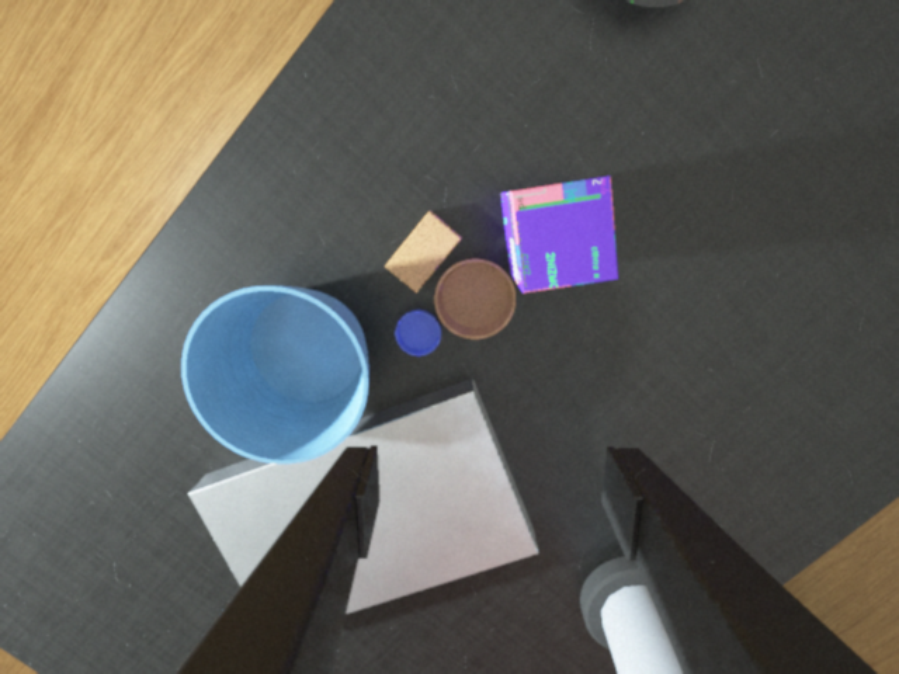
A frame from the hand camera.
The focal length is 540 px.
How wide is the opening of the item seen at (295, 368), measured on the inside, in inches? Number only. 5
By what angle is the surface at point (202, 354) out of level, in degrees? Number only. 80
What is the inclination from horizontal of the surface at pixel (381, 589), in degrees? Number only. 0
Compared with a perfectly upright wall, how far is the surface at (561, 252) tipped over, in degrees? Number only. 90
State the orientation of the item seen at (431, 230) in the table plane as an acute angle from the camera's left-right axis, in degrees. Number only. 50
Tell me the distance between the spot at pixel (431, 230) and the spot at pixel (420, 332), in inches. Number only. 3
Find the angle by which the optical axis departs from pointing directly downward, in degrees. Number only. 15
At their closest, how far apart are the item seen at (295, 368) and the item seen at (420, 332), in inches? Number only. 1
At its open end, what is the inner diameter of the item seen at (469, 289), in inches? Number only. 2
